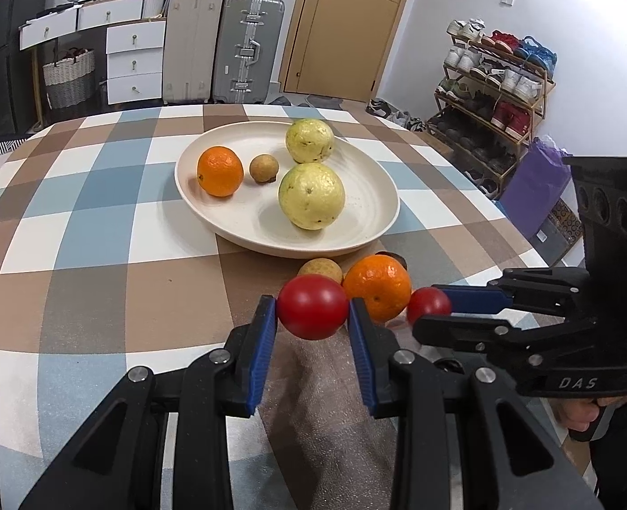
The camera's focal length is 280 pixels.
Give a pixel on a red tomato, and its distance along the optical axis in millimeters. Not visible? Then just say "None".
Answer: <313, 307>, 99 millimeters
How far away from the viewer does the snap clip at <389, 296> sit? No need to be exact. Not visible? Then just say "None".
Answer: None
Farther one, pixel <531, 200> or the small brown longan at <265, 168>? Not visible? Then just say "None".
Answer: pixel <531, 200>
